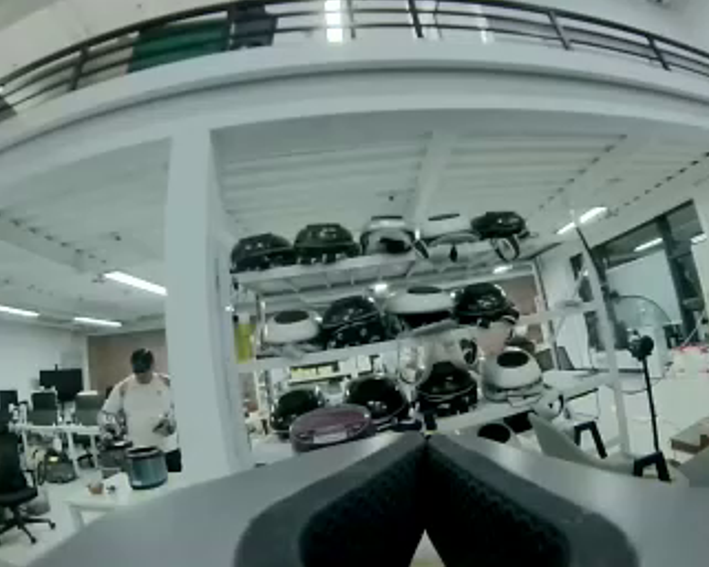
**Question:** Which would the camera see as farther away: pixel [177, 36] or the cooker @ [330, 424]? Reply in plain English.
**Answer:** Pixel [177, 36], by depth.

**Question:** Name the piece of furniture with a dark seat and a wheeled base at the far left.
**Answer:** It is a black office chair.

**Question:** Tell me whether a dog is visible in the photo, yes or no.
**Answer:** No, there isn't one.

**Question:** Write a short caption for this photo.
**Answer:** Rounded black and white appliances fill a shelving rack in a bright workspace with a railing overhead.

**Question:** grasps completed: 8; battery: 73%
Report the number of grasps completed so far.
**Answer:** 8 grasps have been completed.

